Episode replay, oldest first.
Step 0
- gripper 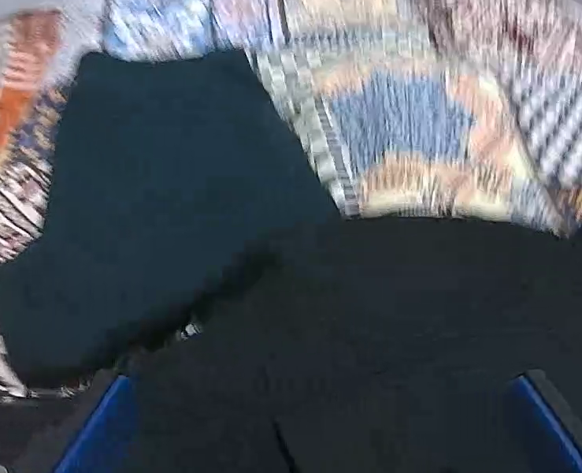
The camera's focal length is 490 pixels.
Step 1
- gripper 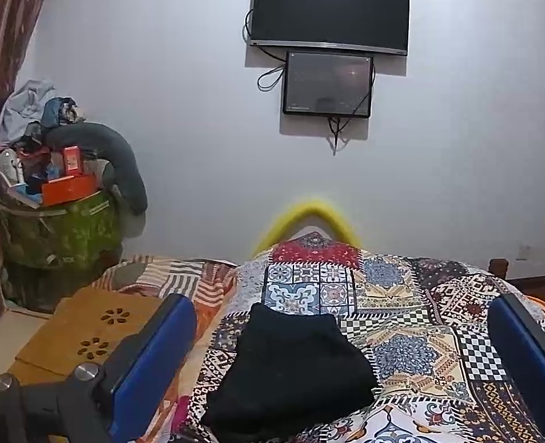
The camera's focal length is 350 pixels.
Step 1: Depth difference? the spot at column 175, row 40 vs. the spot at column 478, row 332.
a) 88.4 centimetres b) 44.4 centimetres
a
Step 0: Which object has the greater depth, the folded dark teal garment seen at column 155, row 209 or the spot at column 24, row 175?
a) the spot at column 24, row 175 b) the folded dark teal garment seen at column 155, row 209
a
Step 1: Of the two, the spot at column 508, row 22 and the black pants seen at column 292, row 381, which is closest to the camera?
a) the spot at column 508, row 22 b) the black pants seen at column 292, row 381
b
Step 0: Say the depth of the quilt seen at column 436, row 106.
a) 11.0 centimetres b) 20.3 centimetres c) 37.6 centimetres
c
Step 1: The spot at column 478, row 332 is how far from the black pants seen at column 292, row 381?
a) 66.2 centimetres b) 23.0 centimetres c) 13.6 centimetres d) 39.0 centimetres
d
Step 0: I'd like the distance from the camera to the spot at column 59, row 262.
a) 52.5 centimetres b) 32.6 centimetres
b
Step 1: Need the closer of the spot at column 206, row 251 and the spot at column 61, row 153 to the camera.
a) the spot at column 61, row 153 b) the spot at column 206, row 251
a
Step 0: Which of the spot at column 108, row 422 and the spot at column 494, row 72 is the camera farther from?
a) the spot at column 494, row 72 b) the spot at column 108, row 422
a
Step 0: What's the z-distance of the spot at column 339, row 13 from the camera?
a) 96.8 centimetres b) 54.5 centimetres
b
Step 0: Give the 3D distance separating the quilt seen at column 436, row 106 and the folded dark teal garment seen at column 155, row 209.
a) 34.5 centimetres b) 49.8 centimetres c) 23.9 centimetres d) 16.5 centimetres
c
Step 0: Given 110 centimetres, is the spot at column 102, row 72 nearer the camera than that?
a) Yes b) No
a
